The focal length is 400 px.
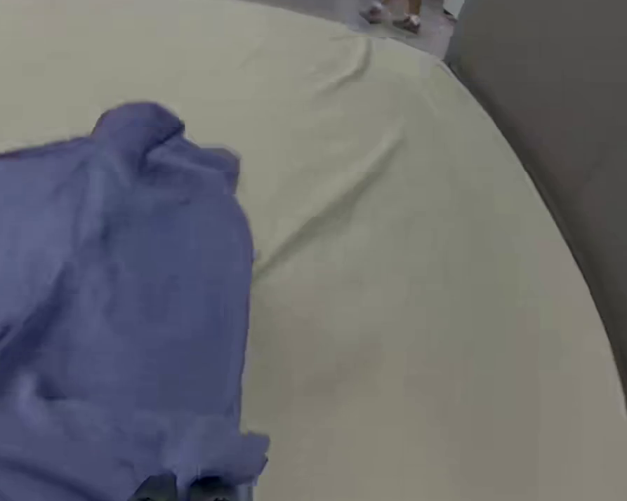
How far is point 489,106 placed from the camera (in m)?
0.934

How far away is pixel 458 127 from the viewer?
780mm

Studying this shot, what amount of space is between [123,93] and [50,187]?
0.265 meters

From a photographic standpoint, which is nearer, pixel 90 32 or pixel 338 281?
pixel 338 281

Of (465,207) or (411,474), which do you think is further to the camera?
(465,207)

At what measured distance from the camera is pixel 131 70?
1.847ft

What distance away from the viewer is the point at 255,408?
287mm

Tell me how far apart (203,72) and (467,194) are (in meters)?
0.457

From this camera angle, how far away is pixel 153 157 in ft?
1.231

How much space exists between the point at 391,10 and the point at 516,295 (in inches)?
160.91

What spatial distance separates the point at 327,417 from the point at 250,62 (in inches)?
24.41

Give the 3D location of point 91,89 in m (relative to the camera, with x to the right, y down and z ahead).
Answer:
(-0.305, -0.252, 0.498)

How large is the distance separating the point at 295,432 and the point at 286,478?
37 mm

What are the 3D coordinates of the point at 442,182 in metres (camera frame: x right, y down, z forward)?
(0.200, -0.104, 0.600)

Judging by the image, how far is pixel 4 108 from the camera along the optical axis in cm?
42.3

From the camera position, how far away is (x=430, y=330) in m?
0.403

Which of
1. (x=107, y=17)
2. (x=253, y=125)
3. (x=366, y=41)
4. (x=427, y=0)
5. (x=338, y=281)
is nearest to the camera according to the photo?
(x=338, y=281)

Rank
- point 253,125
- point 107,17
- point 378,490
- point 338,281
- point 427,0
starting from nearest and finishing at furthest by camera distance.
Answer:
point 378,490, point 338,281, point 253,125, point 107,17, point 427,0

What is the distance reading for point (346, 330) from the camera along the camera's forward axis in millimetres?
363

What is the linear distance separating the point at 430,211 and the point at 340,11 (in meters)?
3.709

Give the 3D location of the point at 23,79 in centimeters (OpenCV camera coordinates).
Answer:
(-42.9, -29.7, 48.3)

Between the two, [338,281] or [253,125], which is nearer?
[338,281]

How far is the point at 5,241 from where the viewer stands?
26.1 cm
